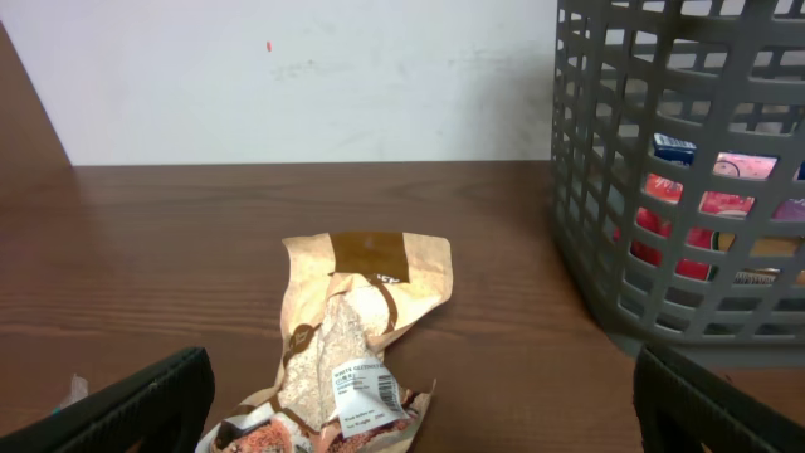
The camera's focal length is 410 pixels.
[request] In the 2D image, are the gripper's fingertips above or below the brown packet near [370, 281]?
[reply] The gripper's fingertips appear below the brown packet near [370, 281] in the 2D image.
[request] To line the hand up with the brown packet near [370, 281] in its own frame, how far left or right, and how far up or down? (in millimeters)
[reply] It's 28 millimeters left and 113 millimeters down in the gripper's frame.
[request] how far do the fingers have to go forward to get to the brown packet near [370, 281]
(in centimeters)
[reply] About 20.8 centimeters.
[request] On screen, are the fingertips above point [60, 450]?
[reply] Yes.
